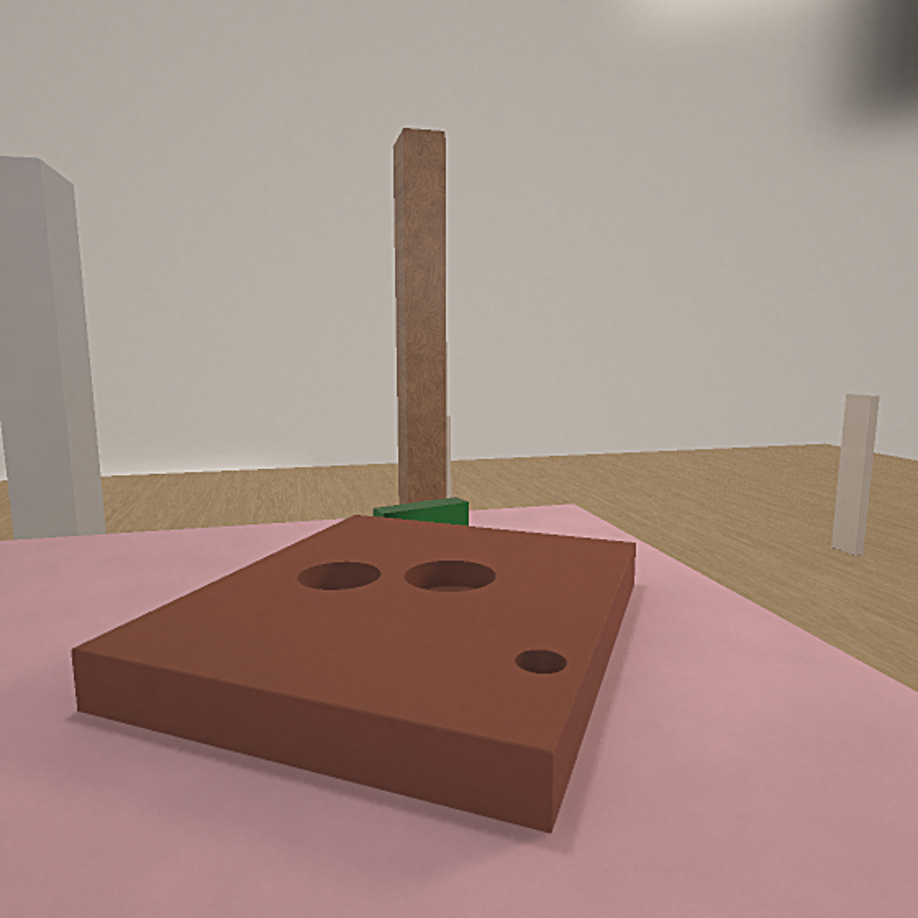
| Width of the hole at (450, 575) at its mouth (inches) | 1.7 |
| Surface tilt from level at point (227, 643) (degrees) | 0 |
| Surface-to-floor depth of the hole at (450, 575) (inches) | 0.5 |
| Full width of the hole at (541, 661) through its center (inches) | 0.7 |
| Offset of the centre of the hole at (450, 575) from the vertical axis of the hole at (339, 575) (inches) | 2.1 |
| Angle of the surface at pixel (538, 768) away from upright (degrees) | 0 |
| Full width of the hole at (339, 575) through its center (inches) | 1.6 |
